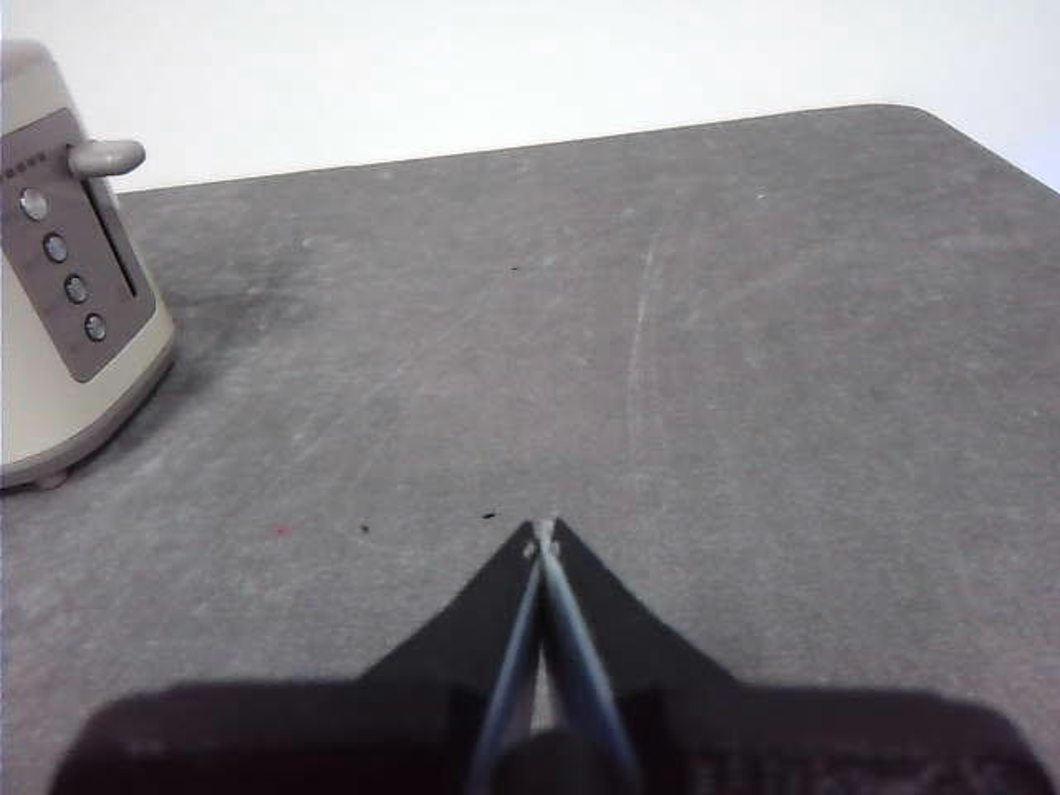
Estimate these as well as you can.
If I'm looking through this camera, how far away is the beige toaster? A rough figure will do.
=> 14 inches
